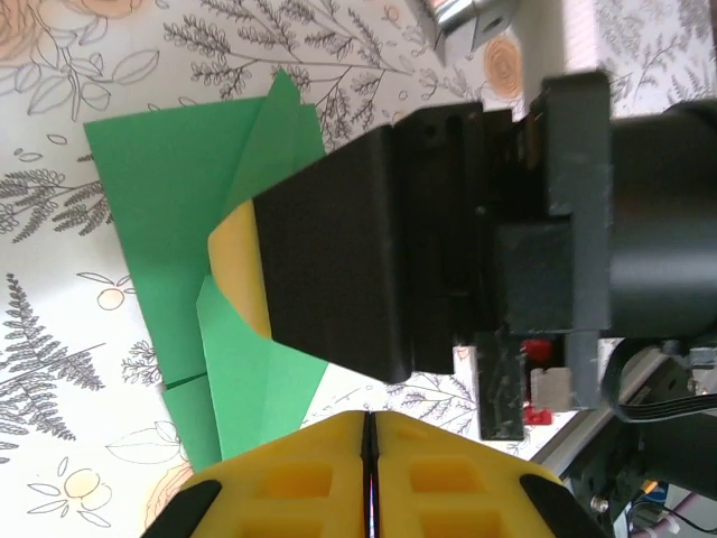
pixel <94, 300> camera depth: 6 inches.
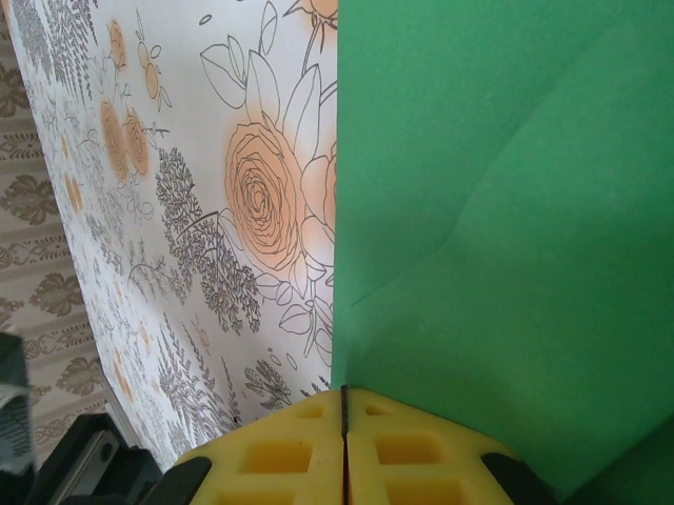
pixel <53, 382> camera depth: 24 inches.
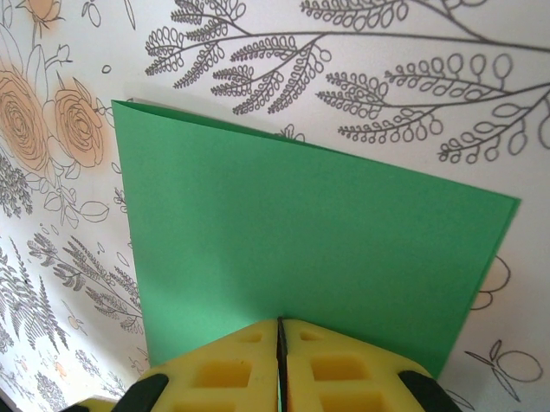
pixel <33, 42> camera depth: 4 inches.
